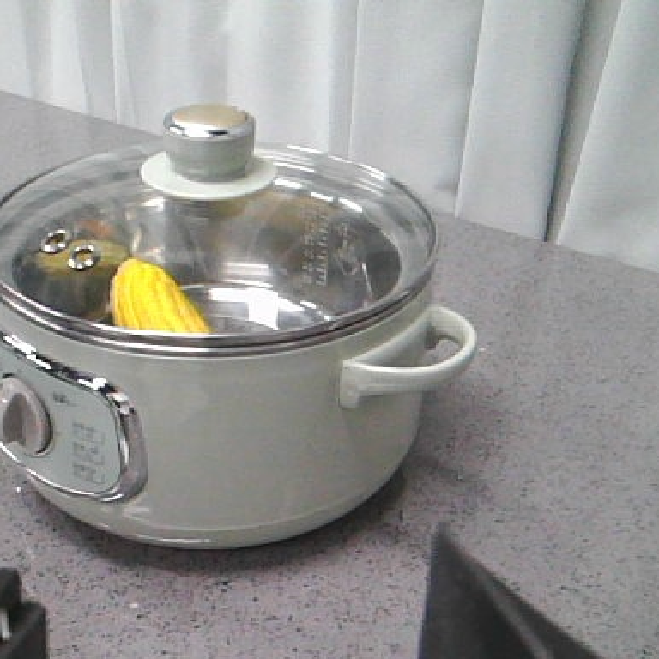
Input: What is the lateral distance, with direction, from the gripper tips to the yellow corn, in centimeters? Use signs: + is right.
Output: -3.9
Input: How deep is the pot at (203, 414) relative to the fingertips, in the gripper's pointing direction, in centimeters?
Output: 24.2
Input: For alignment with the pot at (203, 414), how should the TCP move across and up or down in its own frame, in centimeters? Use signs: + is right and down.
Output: -0.9, 6.7
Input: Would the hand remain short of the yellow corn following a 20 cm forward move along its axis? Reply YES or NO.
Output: YES.
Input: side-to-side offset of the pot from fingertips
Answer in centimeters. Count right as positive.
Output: -0.9
